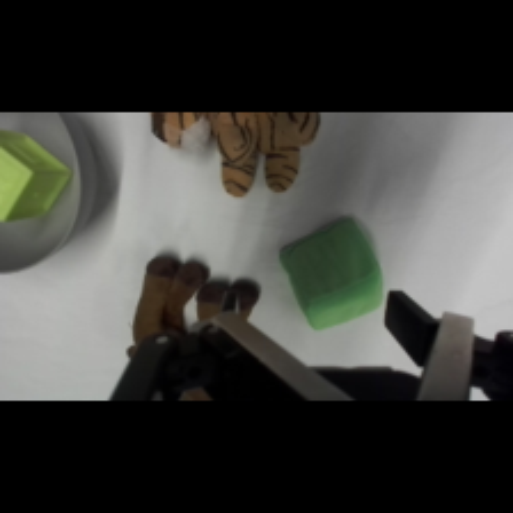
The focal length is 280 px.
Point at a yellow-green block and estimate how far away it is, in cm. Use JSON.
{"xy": [33, 179], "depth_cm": 23.2}
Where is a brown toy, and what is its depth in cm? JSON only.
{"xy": [241, 136], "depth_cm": 19.2}
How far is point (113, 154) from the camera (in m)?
0.27
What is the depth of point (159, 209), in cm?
27.9
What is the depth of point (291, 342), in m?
0.32
